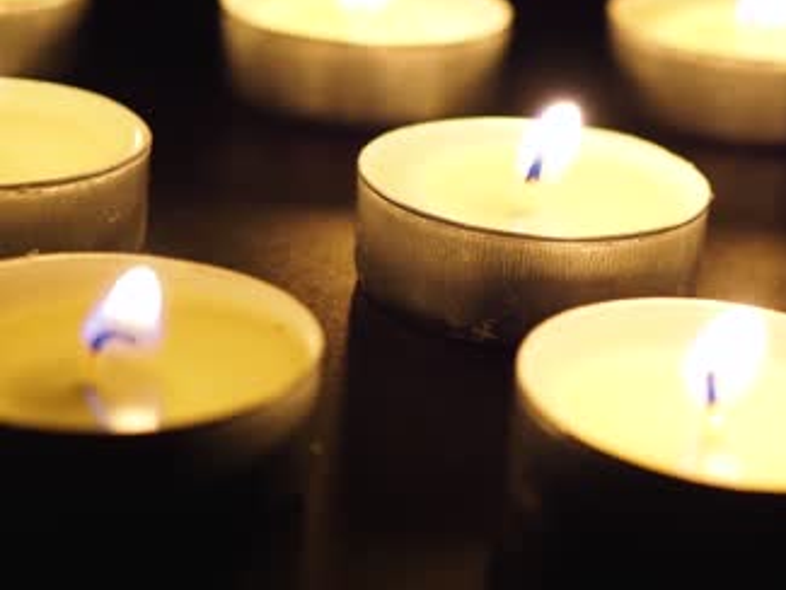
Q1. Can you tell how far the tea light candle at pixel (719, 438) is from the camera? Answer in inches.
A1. 10.6 in

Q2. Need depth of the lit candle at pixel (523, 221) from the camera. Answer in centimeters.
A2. 31.7 cm

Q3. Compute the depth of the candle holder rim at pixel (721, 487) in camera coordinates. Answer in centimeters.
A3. 24.1 cm

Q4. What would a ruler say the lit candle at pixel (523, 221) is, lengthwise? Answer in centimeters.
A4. 3.7 cm

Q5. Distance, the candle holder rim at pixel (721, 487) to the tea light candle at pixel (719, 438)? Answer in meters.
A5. 0.029 m

